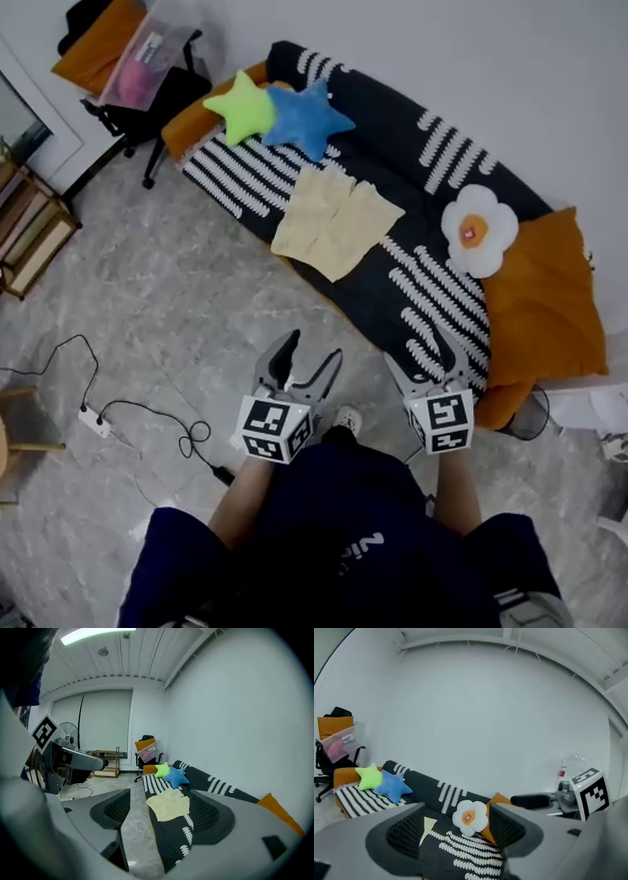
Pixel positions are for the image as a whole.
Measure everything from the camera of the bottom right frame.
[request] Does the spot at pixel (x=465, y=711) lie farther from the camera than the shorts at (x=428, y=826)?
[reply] Yes.
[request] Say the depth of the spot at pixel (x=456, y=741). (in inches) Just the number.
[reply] 39.1
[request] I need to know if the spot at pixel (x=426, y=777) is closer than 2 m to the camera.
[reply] Yes.
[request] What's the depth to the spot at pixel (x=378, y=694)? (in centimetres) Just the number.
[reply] 112.6
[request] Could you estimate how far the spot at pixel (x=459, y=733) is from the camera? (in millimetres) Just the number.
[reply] 998
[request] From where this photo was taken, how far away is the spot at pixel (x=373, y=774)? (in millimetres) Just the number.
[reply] 646
